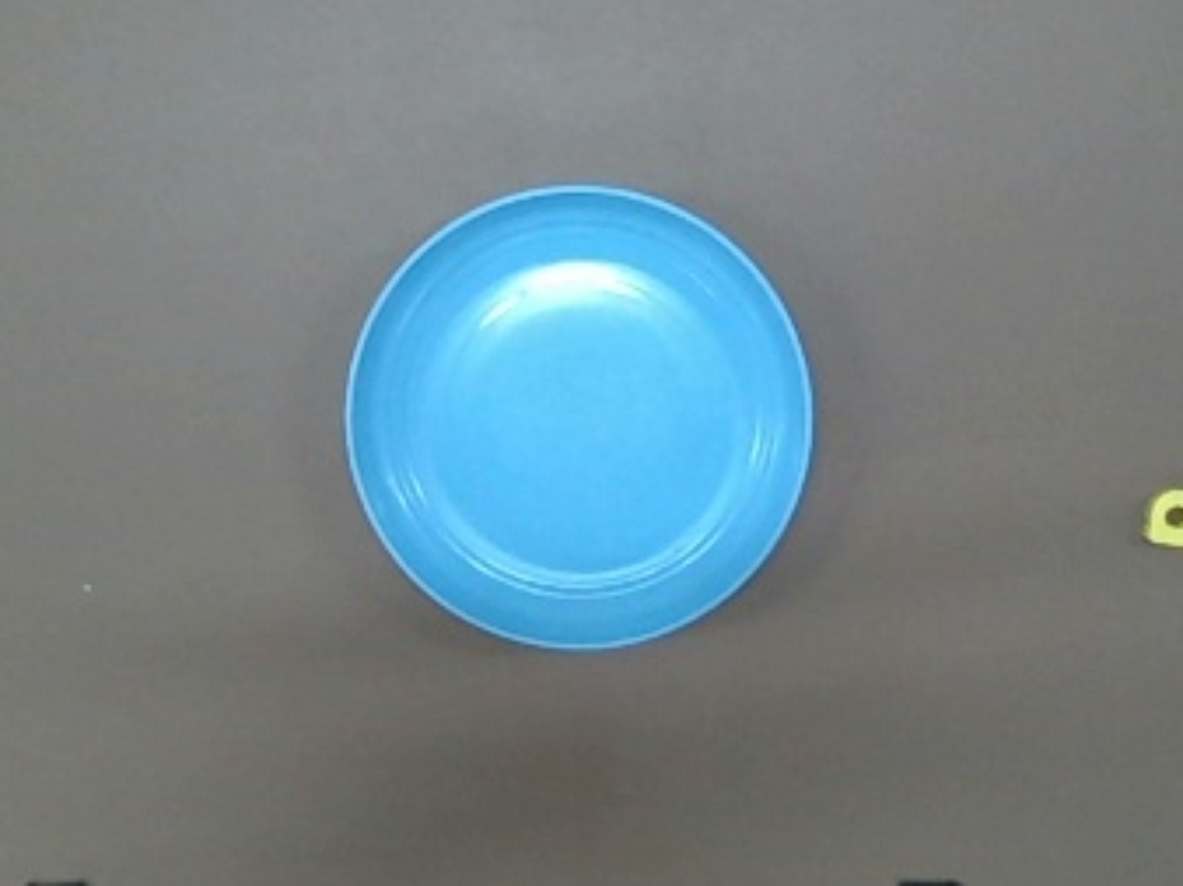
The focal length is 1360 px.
### Estimate the blue plate @ (579,383)'s real width, not how big it looks in the image. Roughly is fine.
0.20 metres

